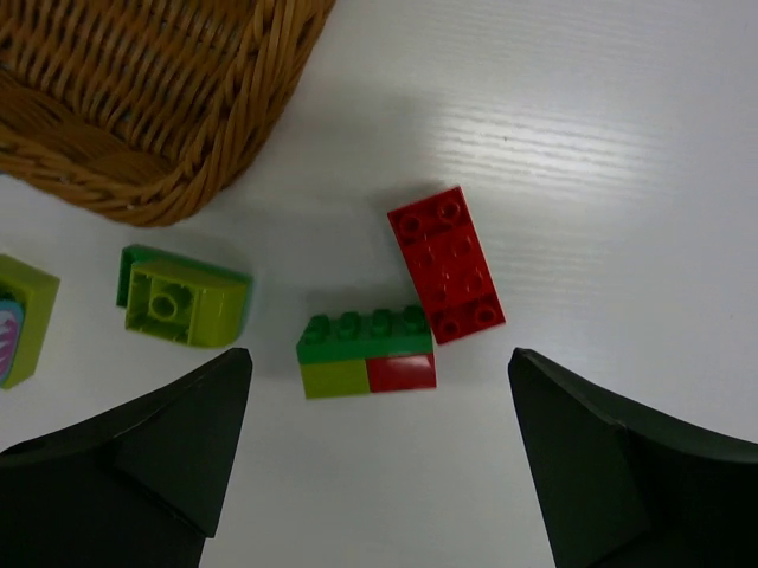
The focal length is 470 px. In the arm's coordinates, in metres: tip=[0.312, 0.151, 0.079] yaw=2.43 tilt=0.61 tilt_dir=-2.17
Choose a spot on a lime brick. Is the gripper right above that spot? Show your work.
Lime brick: at (344, 378)
Where the gripper would land: (393, 288)
Offset right in the image ≈ -0.022 m
Offset up in the image ≈ -0.036 m
Image right, in the arm's axes = (cos(yaw), sin(yaw)) = (cos(2.43), sin(2.43)) = (-0.757, 0.653)
Image up, in the arm's axes = (-sin(yaw), cos(yaw)) = (-0.653, -0.757)
Move = offset right × image right + offset up × image up = -0.022 × (-0.757, 0.653) + (-0.036) × (-0.653, -0.757) = (0.040, 0.013) m
New position = tip + move = (0.312, 0.151) + (0.040, 0.013) = (0.352, 0.164) m
Distance to move = √(0.040² + 0.013²) = 0.042 m
Lined up (within 0.02 m)? 0.042 ≥ 0.02, so no
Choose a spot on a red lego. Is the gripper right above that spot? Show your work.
Red lego: at (391, 373)
Where the gripper would land: (393, 288)
Offset right in the image ≈ 0.000 m
Offset up in the image ≈ -0.033 m
Image right, in the arm's axes = (cos(yaw), sin(yaw)) = (cos(2.43), sin(2.43)) = (-0.757, 0.653)
Image up, in the arm's axes = (-sin(yaw), cos(yaw)) = (-0.653, -0.757)
Move = offset right × image right + offset up × image up = 0.000 × (-0.757, 0.653) + (-0.033) × (-0.653, -0.757) = (0.022, 0.025) m
New position = tip + move = (0.312, 0.151) + (0.022, 0.025) = (0.334, 0.176) m
Distance to move = √(0.022² + 0.025²) = 0.033 m
Lined up (within 0.02 m)? 0.033 ≥ 0.02, so no
